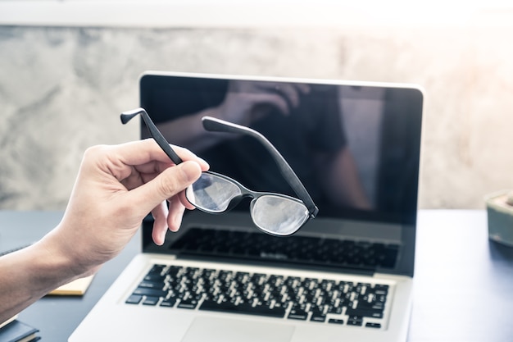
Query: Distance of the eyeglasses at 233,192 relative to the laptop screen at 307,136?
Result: 19.4 cm.
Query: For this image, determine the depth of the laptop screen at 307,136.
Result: 112.7 cm.
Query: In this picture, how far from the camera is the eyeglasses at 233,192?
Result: 96.1 cm.
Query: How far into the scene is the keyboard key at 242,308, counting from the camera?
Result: 104.5 cm.
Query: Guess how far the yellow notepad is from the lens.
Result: 109.5 cm.
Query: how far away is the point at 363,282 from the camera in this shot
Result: 110.9 cm.
